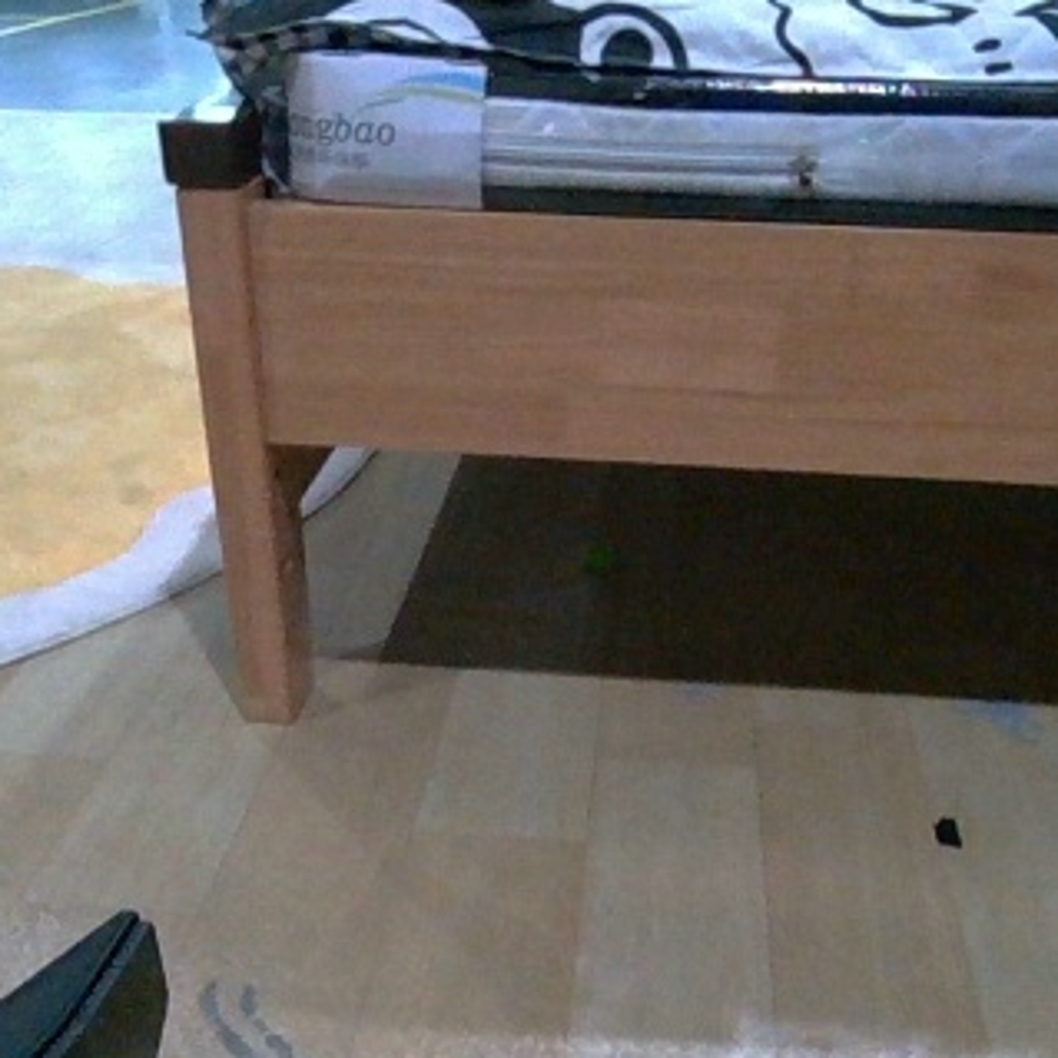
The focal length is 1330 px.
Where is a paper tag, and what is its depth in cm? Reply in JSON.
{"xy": [386, 131], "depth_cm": 79.2}
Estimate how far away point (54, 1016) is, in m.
0.09
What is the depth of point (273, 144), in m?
0.81
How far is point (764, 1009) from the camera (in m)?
0.80
